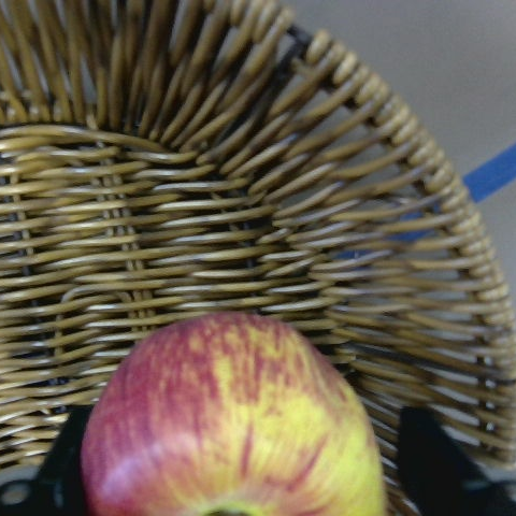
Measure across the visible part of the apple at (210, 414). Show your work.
Actual size ≈ 6.6 cm
Edges: (90, 414), (367, 414)
Size in pixels = 367 - 90 = 277 px
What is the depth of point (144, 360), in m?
0.12
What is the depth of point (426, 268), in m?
0.15
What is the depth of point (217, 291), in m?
0.18
